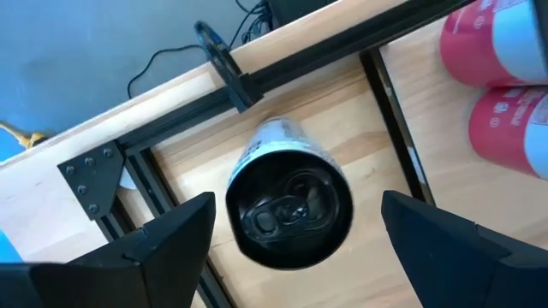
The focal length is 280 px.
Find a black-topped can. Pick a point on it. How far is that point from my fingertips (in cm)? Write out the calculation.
Where the fingertips would meet: pixel (301, 205), depth ≈ 11.0 cm
Black-topped can: pixel (289, 206), depth ≈ 11.0 cm
Ahead = object depth - fingertip depth = 11.0 - 11.0 = 0.0 cm
Right of the fingertips ≈ -0.5 cm
Down from the fingertips ≈ 0.1 cm
Straight-line distance = sqrt(ahead^2 + right^2 + down^2) = sqrt(0.0^2 + (-0.5)^2 + 0.1^2) = 0.5 cm
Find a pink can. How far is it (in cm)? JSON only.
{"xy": [491, 41], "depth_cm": 15.7}
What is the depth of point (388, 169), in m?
0.27
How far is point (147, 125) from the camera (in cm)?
24.0
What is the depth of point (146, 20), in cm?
100.6
